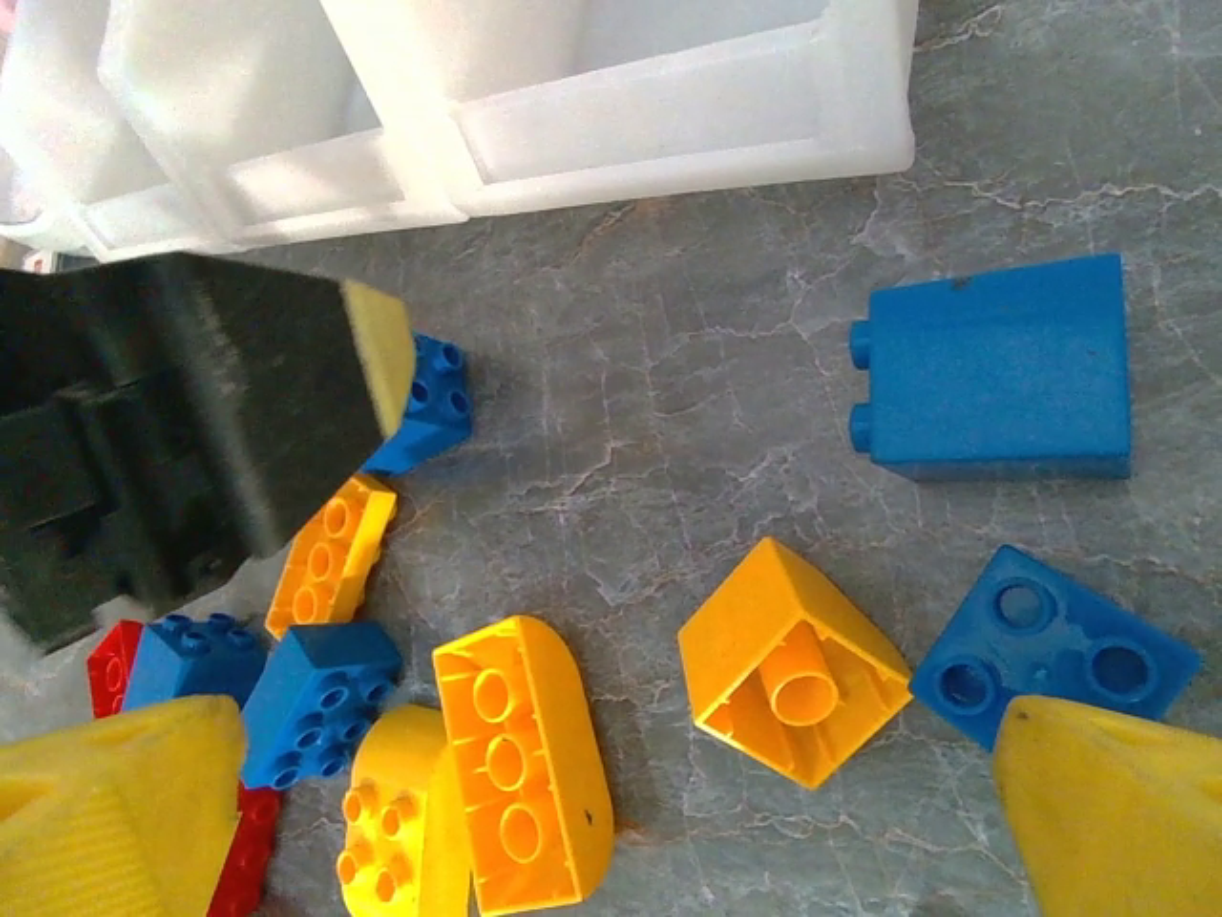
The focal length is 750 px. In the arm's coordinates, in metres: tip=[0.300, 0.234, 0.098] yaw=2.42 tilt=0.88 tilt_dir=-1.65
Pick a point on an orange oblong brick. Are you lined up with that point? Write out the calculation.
Orange oblong brick: at (791, 673)
Where the gripper would land if lowered straight down: (811, 691)
Gap right in the image ~ -0.003 m
Gap up in the image ~ 0.003 m
Image right, in the arm's axes = (cos(yaw), sin(yaw)) = (cos(2.42), sin(2.42)) = (-0.751, 0.661)
Image up, in the arm's axes = (-sin(yaw), cos(yaw)) = (-0.661, -0.751)
Move = gap right * image right + gap up * image up = -0.003 * (-0.751, 0.661) + 0.003 * (-0.661, -0.751) = (0.000, -0.004) m
New position = tip + move = (0.300, 0.234) + (0.000, -0.004) = (0.300, 0.230) m
Length of the move = sqrt(0.000**2 + (-0.004)**2) = 0.004 m
Lined up (within 0.02 m)? 0.004 < 0.02, so yes
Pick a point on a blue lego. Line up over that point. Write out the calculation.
Blue lego: at (999, 371)
Where the gripper would land if lowered straight down: (811, 691)
Gap right in the image ~ 0.039 m
Gap up in the image ~ 0.052 m
Image right, in the arm's axes = (cos(yaw), sin(yaw)) = (cos(2.42), sin(2.42)) = (-0.751, 0.661)
Image up, in the arm's axes = (-sin(yaw), cos(yaw)) = (-0.661, -0.751)
Move = gap right * image right + gap up * image up = 0.039 * (-0.751, 0.661) + 0.052 * (-0.661, -0.751) = (-0.064, -0.013) m
New position = tip + move = (0.300, 0.234) + (-0.064, -0.013) = (0.236, 0.221) m
Length of the move = sqrt((-0.064)**2 + (-0.013)**2) = 0.065 m
Lined up before the move (within 0.02 m)? 0.065 >= 0.02, so no
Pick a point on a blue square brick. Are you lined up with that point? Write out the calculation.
Blue square brick: at (325, 686)
Where the gripper would land if lowered straight down: (811, 691)
Gap right in the image ~ -0.141 m
Gap up in the image ~ -0.007 m
Image right, in the arm's axes = (cos(yaw), sin(yaw)) = (cos(2.42), sin(2.42)) = (-0.751, 0.661)
Image up, in the arm's axes = (-sin(yaw), cos(yaw)) = (-0.661, -0.751)
Move = gap right * image right + gap up * image up = -0.141 * (-0.751, 0.661) + (-0.007) * (-0.661, -0.751) = (0.111, -0.088) m
New position = tip + move = (0.300, 0.234) + (0.111, -0.088) = (0.411, 0.146) m
Length of the move = sqrt(0.111**2 + (-0.088)**2) = 0.142 m
Lined up (within 0.02 m)? 0.142 >= 0.02, so no
